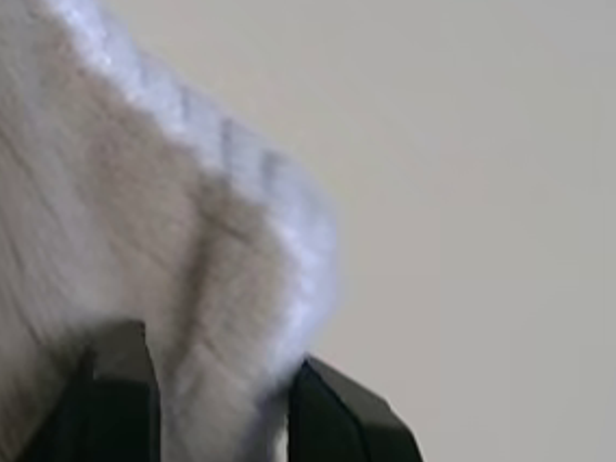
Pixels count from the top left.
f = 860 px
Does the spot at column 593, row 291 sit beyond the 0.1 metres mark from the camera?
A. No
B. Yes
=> B.
